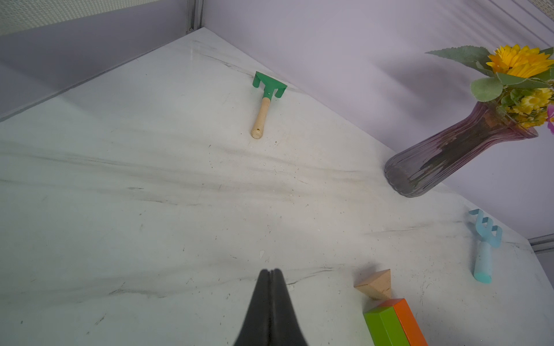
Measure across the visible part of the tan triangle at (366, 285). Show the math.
Physical size ~ 5.1 cm
Edge pixels: (354, 286), (391, 285)
Size in the image = sqrt((391 - 354)**2 + (286 - 285)**2) = 37 px
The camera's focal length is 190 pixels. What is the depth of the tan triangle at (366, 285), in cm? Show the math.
Depth = focal length * physical size / size in the image = 190 * 5.1 / 37 = 26.2 cm
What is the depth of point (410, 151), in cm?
42.9
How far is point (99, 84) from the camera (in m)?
0.303
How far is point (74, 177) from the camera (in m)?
0.227
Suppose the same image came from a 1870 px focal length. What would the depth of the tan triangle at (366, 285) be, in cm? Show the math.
Depth = focal length * physical size / size in the image = 1870 * 5.1 / 37 = 257.8 cm
